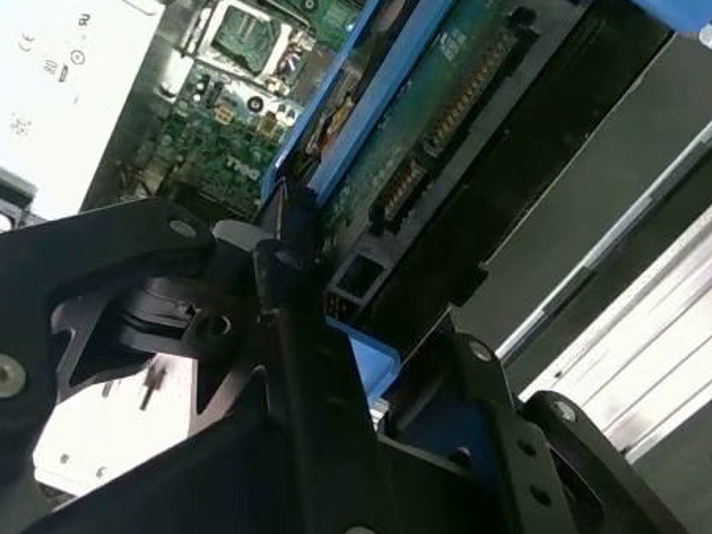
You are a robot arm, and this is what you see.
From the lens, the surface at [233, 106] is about 428 mm away.
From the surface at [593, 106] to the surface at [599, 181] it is 273 mm.
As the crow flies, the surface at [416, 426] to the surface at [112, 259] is 67 mm.
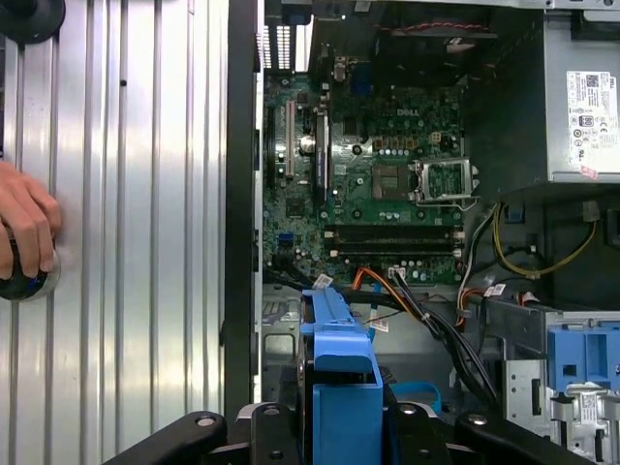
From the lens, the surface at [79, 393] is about 434 mm away.
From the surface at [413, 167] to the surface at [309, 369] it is 370 mm.
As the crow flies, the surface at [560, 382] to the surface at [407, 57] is 299 mm.
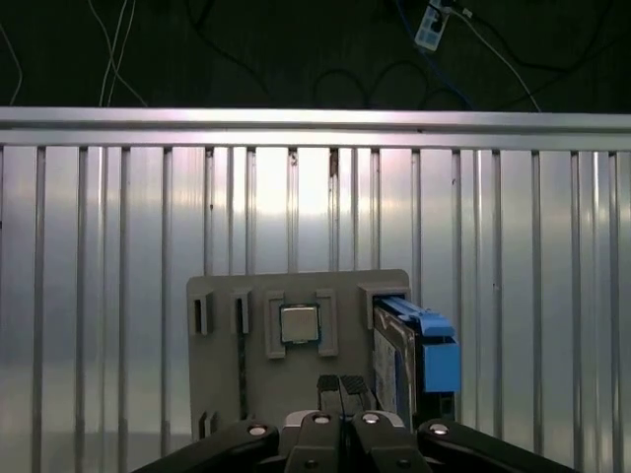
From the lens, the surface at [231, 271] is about 373 mm away.
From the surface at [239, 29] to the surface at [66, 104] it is 594 mm.
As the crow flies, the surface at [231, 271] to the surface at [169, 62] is 1100 mm.
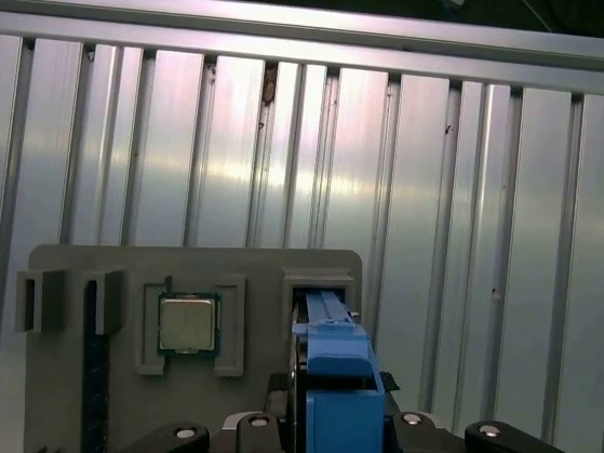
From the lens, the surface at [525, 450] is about 101 mm away.
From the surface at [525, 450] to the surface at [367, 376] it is 41 mm.
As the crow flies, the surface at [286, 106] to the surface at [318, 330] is 181 mm.
